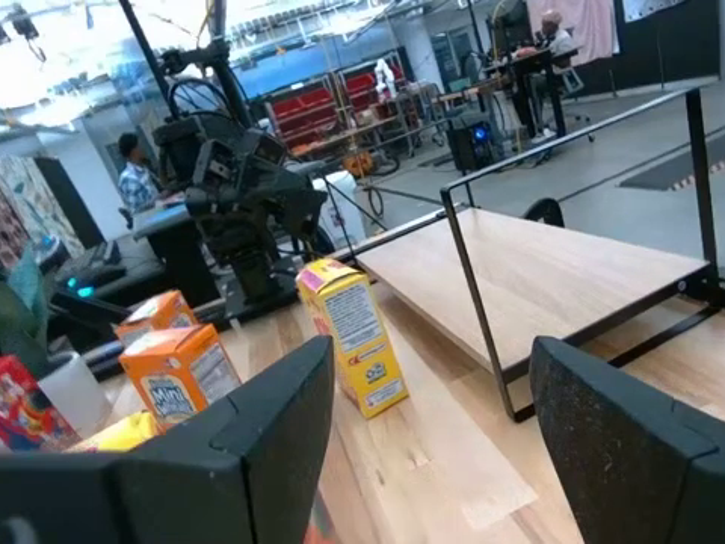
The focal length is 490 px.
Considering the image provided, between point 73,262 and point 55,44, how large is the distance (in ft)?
12.860

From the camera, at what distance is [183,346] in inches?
15.00

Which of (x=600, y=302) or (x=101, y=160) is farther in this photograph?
(x=101, y=160)

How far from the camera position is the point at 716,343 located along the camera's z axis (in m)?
0.344

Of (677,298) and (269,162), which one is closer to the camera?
(677,298)

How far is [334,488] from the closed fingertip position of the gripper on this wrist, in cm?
28.1

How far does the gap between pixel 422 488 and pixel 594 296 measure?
200 millimetres

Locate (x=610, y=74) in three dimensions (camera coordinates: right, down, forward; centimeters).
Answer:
(270.4, -214.4, 517.6)

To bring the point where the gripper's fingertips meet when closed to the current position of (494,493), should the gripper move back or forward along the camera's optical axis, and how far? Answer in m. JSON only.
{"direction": "forward", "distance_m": 0.189}

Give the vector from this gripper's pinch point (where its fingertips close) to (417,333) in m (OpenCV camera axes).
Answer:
(0.044, 0.047, 0.422)

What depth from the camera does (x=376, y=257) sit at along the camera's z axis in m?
0.663

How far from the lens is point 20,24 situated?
4095 mm

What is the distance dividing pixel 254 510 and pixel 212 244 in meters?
0.672

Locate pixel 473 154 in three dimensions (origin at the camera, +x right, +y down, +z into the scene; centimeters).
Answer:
(114.2, -119.6, 497.0)

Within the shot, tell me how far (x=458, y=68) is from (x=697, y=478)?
525.1 centimetres

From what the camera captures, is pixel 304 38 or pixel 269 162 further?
pixel 304 38

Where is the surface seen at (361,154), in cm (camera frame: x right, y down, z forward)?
(0.2, -116.6, 491.4)

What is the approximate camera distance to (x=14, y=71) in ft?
13.661

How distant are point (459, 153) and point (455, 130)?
0.759 feet

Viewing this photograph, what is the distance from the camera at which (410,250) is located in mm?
643

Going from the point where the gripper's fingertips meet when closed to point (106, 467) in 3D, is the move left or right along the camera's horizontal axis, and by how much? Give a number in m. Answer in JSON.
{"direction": "left", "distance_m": 0.035}

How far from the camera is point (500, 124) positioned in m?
4.926

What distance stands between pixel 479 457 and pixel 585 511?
0.879 feet

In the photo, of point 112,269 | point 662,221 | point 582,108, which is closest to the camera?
point 112,269

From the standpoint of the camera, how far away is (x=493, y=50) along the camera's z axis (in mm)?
4446

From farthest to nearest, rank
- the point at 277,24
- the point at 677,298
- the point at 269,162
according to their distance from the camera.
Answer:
the point at 277,24
the point at 269,162
the point at 677,298

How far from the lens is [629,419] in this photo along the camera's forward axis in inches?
2.63
